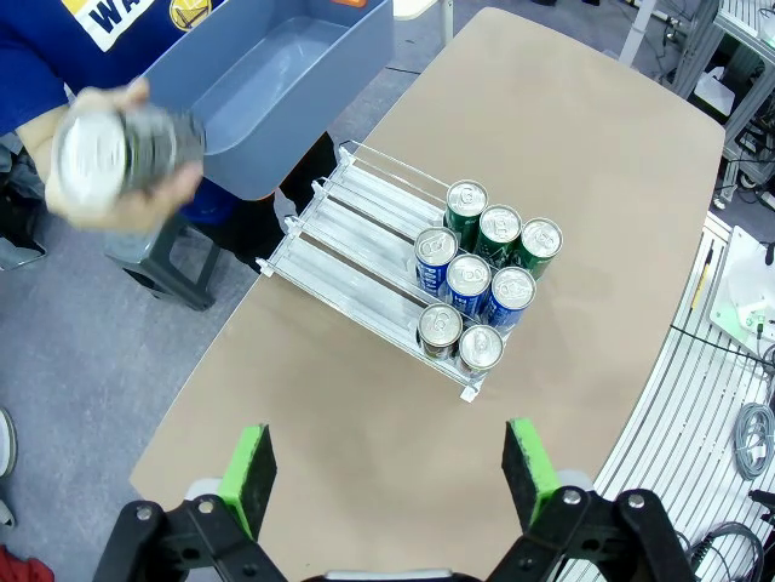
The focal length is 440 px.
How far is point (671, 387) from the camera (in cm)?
68.2
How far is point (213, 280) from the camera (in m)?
1.663
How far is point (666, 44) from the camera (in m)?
1.832
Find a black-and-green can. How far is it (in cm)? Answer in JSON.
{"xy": [466, 194], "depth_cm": 52.6}
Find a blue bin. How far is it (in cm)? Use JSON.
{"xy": [268, 72], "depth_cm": 47.6}
